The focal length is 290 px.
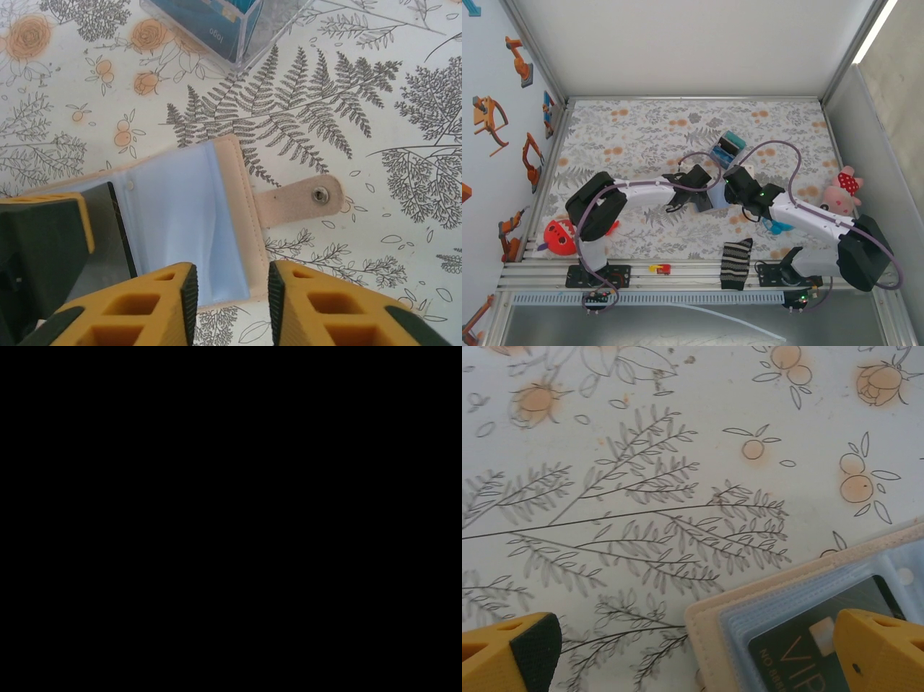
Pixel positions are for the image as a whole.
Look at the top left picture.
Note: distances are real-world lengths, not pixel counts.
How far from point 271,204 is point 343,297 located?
0.363ft

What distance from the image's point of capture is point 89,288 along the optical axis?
0.617 ft

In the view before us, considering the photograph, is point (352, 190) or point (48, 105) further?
point (48, 105)

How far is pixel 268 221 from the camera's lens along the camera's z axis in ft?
0.58

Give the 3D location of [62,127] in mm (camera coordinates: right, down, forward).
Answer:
(-128, -34, 214)

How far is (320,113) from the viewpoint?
0.606ft

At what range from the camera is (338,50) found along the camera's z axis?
190 millimetres

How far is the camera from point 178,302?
0.07 meters

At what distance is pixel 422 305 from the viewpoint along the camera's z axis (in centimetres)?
15.8

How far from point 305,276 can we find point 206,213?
0.351 ft

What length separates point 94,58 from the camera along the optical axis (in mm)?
219

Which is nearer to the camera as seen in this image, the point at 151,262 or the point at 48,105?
the point at 151,262

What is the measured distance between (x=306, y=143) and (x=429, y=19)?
0.375ft

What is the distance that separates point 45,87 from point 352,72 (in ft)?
0.75

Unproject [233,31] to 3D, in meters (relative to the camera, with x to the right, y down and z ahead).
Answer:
(0.001, -0.088, 0.176)

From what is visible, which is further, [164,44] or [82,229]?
[164,44]

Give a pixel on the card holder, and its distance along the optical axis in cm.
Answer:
[189,215], 18.1 cm

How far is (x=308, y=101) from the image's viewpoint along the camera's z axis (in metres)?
0.19
